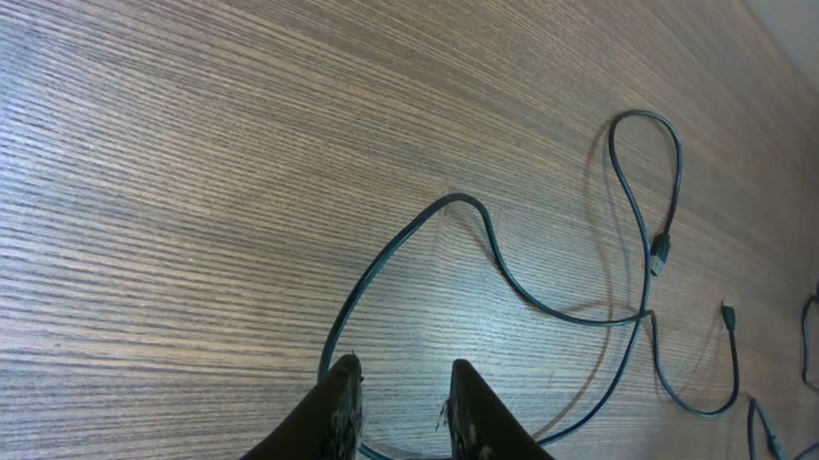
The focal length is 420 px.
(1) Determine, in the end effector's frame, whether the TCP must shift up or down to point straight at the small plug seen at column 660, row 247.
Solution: down
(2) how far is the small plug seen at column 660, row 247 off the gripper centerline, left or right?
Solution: 19 centimetres right
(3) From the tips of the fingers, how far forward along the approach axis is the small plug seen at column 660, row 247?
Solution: about 21 centimetres
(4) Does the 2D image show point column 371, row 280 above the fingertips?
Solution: yes
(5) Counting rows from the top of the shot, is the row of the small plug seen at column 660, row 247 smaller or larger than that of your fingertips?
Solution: smaller
